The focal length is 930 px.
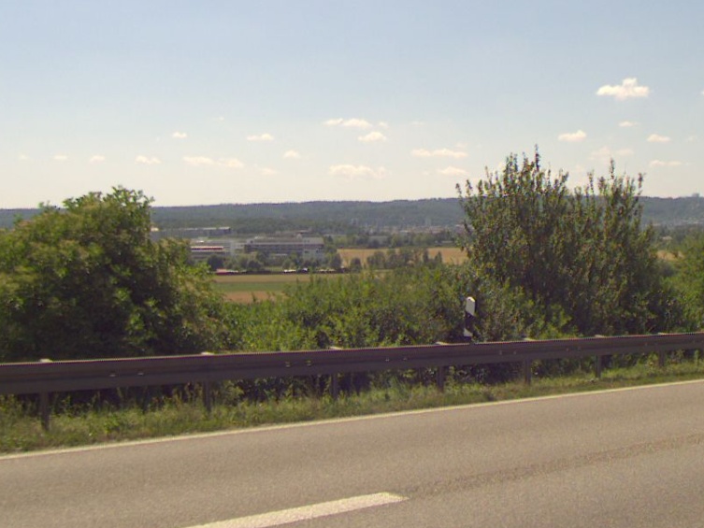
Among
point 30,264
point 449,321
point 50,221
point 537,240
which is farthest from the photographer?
point 537,240

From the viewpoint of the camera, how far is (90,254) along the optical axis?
1280 centimetres

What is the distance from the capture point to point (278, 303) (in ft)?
60.7

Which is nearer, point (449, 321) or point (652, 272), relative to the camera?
point (449, 321)

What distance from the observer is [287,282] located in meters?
17.6

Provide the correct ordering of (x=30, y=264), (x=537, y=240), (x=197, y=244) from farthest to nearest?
1. (x=537, y=240)
2. (x=197, y=244)
3. (x=30, y=264)

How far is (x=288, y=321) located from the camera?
17.1m

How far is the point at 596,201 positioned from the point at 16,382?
17891 millimetres

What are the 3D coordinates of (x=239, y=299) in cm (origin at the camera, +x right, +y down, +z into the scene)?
(-206, 63, 1710)

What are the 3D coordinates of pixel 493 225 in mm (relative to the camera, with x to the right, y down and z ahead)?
(3275, -848, 21436)

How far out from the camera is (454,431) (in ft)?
32.4

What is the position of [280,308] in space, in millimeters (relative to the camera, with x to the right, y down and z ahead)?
(-1411, 860, 18227)

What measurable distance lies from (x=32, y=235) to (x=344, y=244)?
6.73 metres

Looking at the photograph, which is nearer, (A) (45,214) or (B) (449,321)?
(A) (45,214)

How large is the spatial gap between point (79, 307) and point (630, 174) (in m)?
16.0

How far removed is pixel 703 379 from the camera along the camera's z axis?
15.7 meters

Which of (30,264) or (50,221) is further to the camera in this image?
(50,221)

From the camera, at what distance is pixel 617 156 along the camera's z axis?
2493 centimetres

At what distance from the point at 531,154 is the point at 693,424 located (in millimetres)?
12630

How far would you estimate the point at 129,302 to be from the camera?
12986 mm

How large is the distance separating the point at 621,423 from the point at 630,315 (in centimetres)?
1286

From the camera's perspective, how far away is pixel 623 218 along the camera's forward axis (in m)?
24.7

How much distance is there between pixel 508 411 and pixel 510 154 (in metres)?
11.5
